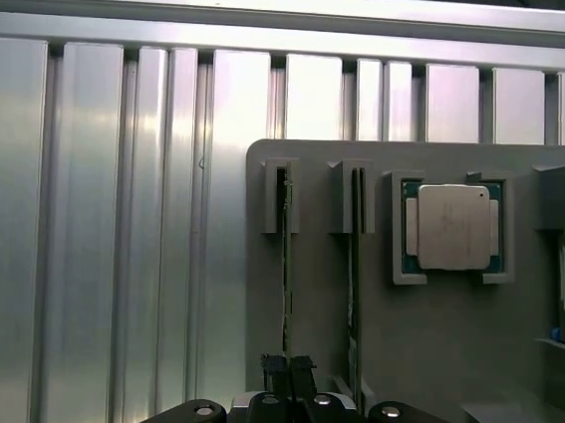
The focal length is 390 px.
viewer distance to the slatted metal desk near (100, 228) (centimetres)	20.2
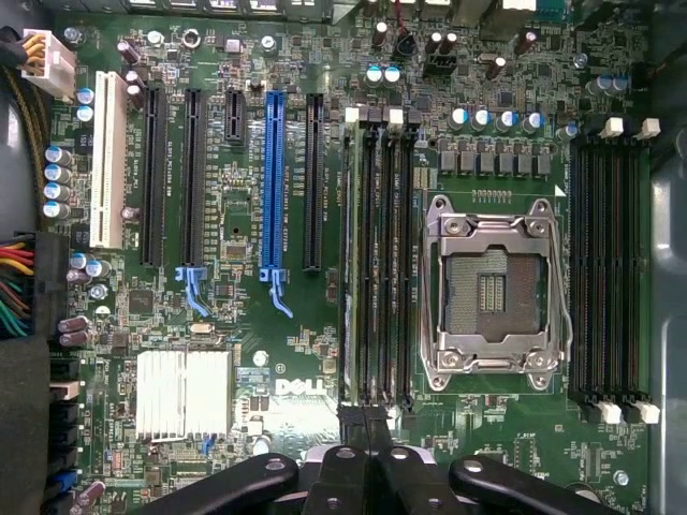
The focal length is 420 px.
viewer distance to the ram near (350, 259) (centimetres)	22.2
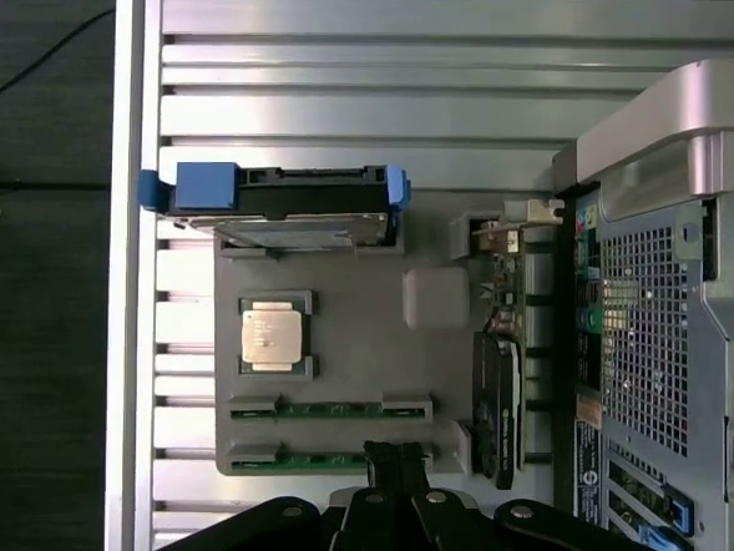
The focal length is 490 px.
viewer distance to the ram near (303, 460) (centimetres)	35.2
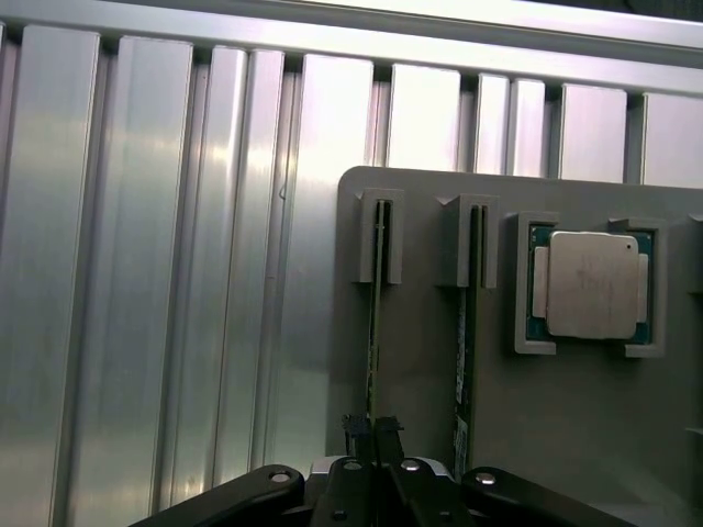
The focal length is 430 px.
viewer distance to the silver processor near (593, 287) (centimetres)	17.5
